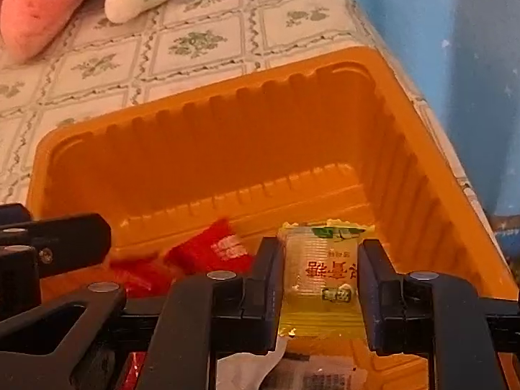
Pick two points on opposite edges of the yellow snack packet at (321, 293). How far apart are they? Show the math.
Actual span ≈ 3.0 cm
Edges: (320, 337), (325, 221)
Apparent span = √((325 − 320)² + (337 − 221)²) = 116 px
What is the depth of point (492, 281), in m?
0.194
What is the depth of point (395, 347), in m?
0.094
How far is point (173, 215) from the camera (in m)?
0.328
